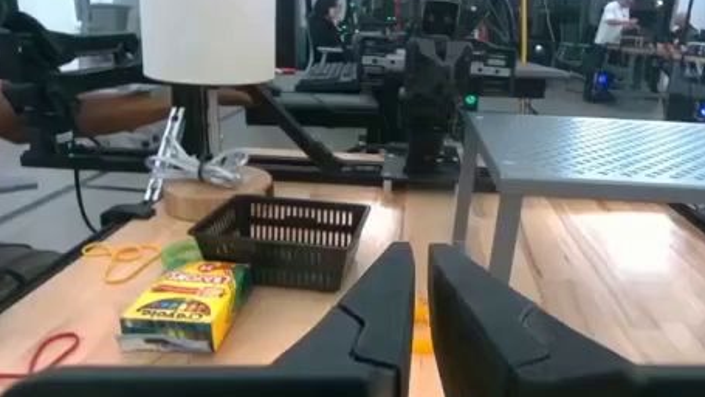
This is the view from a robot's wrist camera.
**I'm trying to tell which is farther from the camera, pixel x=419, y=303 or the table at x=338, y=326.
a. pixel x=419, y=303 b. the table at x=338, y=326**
a.

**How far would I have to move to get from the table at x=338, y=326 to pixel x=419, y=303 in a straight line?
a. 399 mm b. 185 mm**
a.

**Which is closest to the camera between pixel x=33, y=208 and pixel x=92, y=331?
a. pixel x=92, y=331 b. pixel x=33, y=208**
a.

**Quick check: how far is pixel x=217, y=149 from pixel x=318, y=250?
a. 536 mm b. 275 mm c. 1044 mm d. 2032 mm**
b.

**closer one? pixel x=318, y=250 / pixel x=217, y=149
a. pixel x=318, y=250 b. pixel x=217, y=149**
a.

